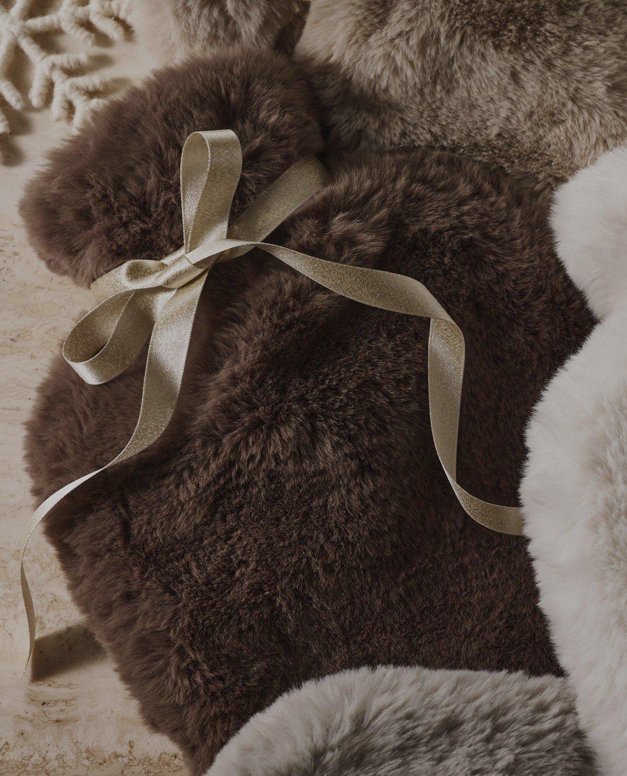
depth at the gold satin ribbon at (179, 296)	38 cm
